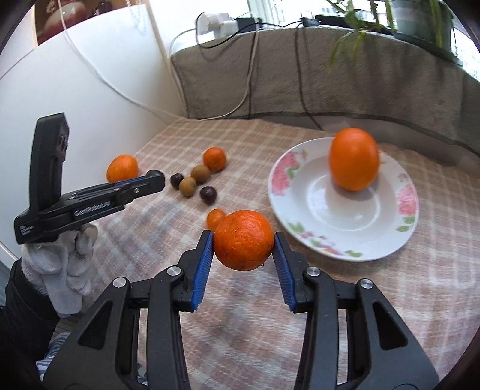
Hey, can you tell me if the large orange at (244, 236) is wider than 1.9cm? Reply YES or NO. YES
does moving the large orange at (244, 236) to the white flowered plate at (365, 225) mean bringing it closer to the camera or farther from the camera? Farther
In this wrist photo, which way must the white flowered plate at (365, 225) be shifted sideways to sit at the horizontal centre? Left
